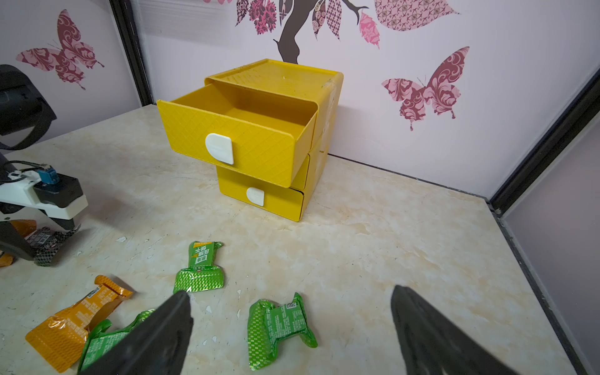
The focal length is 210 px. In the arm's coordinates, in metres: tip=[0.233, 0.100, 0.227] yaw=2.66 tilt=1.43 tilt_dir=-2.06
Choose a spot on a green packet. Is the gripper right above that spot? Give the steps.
Green packet: pixel (273, 323)
Where the gripper would land: below the image
Offset right in the image ≈ -0.010 m
Offset up in the image ≈ 0.075 m
Image right, in the arm's axes = (cos(yaw), sin(yaw)) = (cos(2.66), sin(2.66)) = (-0.886, 0.463)
Image up, in the arm's axes = (-sin(yaw), cos(yaw)) = (-0.463, -0.886)
Move = offset right × image right + offset up × image up = -0.010 × (-0.886, 0.463) + 0.075 × (-0.463, -0.886) = (-0.026, -0.071) m
New position = tip + move = (0.233, 0.100) + (-0.026, -0.071) = (0.207, 0.029) m
Distance to move = √((-0.026)² + (-0.071)²) = 0.076 m
Lined up (within 0.02 m)? 0.076 ≥ 0.02, so no
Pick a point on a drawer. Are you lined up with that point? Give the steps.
Drawer: pixel (282, 201)
Where the gripper would land: below the image
Offset right in the image ≈ -0.010 m
Offset up in the image ≈ 0.254 m
Image right, in the arm's axes = (cos(yaw), sin(yaw)) = (cos(2.66), sin(2.66)) = (-0.886, 0.463)
Image up, in the arm's axes = (-sin(yaw), cos(yaw)) = (-0.463, -0.886)
Move = offset right × image right + offset up × image up = -0.010 × (-0.886, 0.463) + 0.254 × (-0.463, -0.886) = (-0.109, -0.230) m
New position = tip + move = (0.233, 0.100) + (-0.109, -0.230) = (0.124, -0.130) m
Distance to move = √((-0.109)² + (-0.230)²) = 0.255 m
Lined up (within 0.02 m)? 0.255 ≥ 0.02, so no
